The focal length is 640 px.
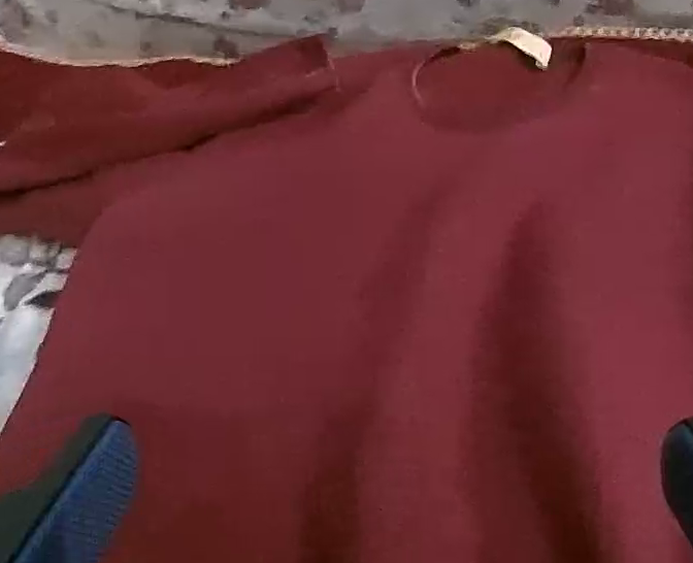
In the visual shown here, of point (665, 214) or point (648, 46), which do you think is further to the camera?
point (648, 46)

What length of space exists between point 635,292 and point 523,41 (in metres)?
0.194

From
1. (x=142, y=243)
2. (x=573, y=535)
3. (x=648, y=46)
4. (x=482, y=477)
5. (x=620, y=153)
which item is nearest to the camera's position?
(x=573, y=535)

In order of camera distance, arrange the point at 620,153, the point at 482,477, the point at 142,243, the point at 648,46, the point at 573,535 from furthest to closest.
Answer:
the point at 648,46
the point at 142,243
the point at 620,153
the point at 482,477
the point at 573,535

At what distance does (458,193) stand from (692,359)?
12.5 cm

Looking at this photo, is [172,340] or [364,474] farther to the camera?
[172,340]

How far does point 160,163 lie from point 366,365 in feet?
0.631

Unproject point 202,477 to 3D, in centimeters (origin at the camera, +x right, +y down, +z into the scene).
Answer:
(-5.7, 7.7, 23.5)

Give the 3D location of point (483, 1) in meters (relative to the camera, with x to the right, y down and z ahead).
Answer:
(0.089, -0.185, 0.384)

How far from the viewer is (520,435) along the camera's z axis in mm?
207

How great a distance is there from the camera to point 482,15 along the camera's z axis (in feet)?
1.284

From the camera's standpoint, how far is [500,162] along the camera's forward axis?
28.7 cm

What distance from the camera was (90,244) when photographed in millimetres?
321

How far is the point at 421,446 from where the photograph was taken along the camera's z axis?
0.708ft

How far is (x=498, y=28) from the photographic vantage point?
39.4 centimetres

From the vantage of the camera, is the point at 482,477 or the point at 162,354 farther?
the point at 162,354

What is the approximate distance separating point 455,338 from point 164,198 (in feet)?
0.591

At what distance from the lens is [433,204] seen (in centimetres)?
27.6

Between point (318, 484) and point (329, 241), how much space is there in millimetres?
111

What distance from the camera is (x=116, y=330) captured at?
28.9 centimetres

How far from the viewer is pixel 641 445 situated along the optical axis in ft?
0.623

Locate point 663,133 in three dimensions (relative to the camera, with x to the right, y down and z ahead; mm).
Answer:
(156, -72, 279)

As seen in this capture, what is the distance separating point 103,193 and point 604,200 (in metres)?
0.271
